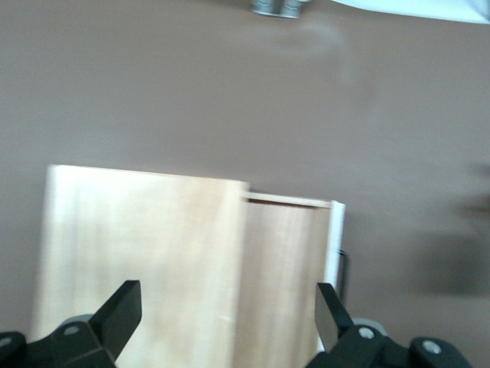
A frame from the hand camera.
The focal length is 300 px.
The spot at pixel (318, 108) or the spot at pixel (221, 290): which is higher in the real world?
the spot at pixel (221, 290)
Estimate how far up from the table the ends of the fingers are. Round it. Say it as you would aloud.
forty-five centimetres
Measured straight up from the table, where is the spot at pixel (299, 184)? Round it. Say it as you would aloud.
zero centimetres
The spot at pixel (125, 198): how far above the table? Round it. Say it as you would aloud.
twenty-one centimetres
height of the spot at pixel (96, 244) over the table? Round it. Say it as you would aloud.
twenty-one centimetres
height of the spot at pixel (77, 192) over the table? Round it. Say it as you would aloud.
twenty-one centimetres
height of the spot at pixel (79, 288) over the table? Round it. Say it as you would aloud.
twenty-one centimetres
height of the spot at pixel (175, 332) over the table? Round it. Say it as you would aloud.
twenty-one centimetres
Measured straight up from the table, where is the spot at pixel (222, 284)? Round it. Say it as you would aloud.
twenty-one centimetres
